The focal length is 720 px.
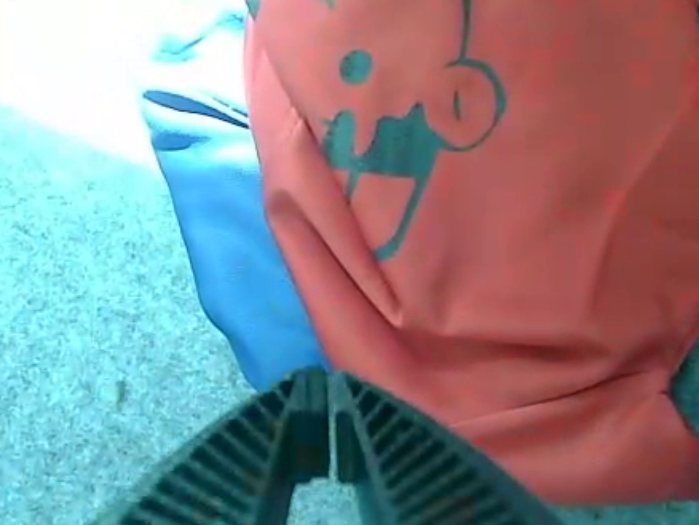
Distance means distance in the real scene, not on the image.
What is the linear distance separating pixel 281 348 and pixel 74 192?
11.8cm

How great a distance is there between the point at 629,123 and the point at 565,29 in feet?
0.111

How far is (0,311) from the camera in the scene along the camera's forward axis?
0.296m

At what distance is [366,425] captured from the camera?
115 millimetres

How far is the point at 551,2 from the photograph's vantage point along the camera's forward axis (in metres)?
0.213

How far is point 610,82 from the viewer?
0.213 meters

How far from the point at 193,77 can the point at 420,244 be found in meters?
0.102

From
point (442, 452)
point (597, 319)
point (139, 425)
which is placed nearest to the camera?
point (442, 452)

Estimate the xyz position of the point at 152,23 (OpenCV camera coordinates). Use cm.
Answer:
(-7.7, -9.4, 28.6)

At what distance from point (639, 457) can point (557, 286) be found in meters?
0.054

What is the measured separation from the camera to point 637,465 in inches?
8.09

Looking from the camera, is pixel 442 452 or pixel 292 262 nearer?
pixel 442 452

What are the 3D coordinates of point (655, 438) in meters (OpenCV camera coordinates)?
(0.087, 0.050, 0.204)

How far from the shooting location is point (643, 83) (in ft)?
0.694

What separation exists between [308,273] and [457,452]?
126 millimetres

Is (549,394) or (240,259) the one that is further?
(240,259)

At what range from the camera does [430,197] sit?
0.214 metres

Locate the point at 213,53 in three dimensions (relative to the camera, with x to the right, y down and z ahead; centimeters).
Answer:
(-4.7, -7.2, 25.1)

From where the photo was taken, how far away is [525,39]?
0.704 ft

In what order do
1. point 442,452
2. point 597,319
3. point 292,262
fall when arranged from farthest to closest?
point 292,262
point 597,319
point 442,452

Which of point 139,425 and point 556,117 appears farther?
point 139,425

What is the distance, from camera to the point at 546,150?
21.6 centimetres

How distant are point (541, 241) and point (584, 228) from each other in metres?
0.014
